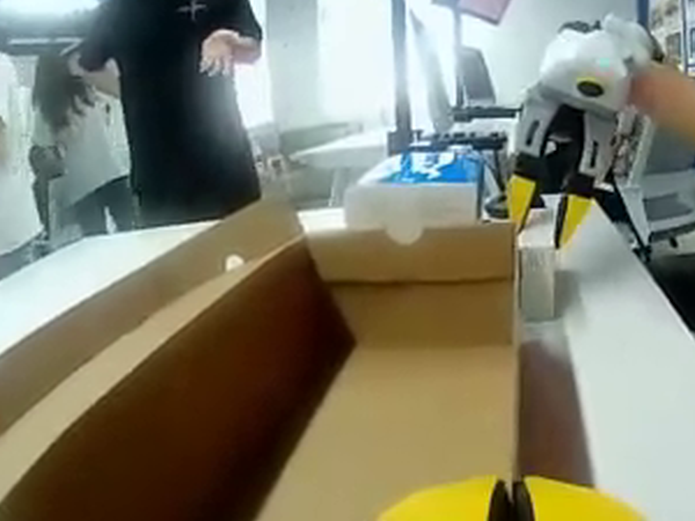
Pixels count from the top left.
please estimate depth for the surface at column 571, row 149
15.0 inches
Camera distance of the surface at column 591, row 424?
9.0 inches
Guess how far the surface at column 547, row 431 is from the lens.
9.2 inches
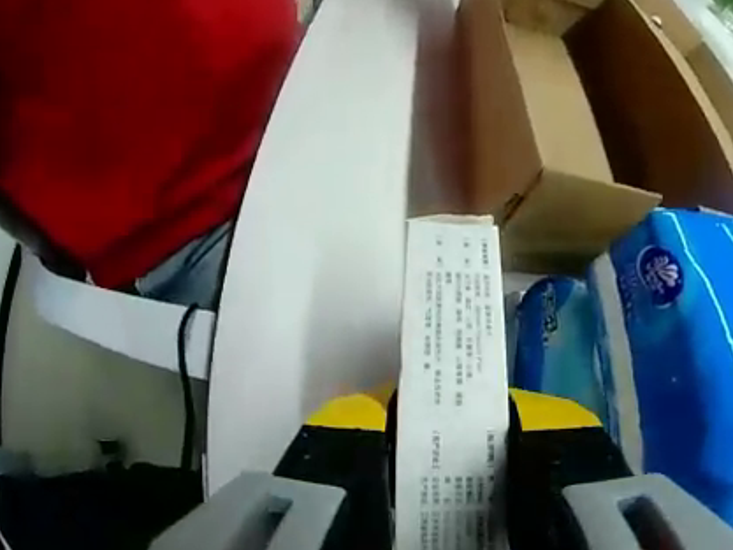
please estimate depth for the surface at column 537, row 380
5.8 inches
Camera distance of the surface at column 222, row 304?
7.1 inches
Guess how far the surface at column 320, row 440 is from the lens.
3.2 inches
